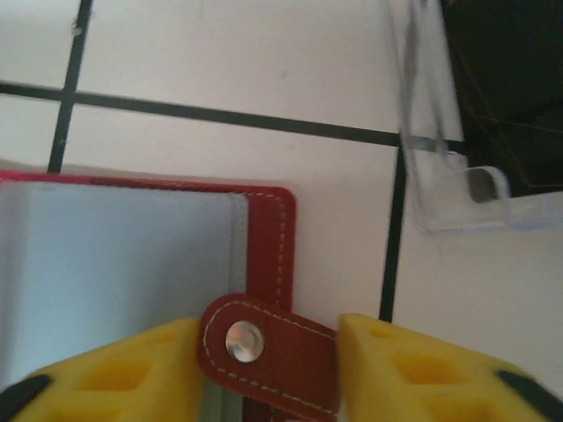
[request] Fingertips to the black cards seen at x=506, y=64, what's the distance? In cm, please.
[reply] approx. 9.2 cm
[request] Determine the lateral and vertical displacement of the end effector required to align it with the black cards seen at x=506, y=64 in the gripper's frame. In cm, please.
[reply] right: 6.1 cm, up: 6.1 cm
